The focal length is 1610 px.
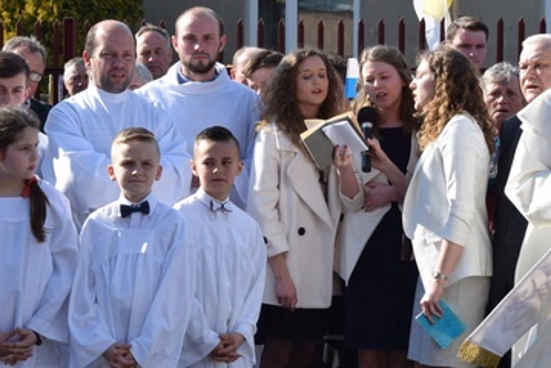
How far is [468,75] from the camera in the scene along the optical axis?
721 centimetres

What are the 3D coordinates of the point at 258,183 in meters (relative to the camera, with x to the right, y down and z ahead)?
(-0.08, 0.00, 7.44)

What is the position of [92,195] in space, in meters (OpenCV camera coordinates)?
(-0.84, 0.05, 7.43)

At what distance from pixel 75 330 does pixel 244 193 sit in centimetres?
163

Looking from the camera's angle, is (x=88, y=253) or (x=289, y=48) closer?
(x=88, y=253)

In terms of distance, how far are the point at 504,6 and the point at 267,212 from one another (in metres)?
14.2

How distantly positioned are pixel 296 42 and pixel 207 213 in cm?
1546

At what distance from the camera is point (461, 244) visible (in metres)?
6.96

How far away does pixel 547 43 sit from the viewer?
7665mm

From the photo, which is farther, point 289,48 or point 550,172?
point 289,48

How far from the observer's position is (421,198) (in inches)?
280

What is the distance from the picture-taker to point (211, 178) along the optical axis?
6.78 m

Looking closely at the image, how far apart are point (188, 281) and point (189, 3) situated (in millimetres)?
16536

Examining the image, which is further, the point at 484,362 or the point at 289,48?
the point at 289,48

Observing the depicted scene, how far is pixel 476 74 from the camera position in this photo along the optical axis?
23.9 ft

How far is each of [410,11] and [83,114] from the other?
14.2 metres

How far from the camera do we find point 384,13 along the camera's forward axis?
21781 mm

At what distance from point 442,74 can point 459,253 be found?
0.82 metres

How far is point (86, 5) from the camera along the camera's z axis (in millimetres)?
22152

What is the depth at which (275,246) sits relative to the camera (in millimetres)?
7361

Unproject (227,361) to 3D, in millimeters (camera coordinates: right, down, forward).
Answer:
(-197, 733, 6655)
